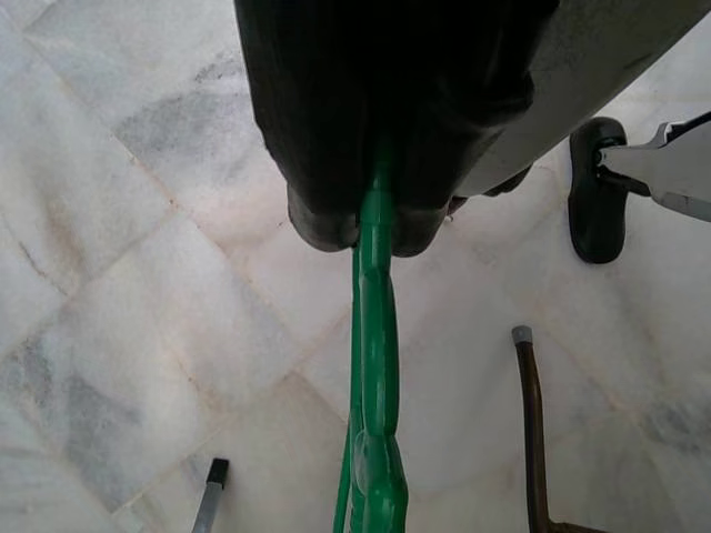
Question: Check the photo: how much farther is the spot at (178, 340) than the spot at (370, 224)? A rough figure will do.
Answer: 542mm

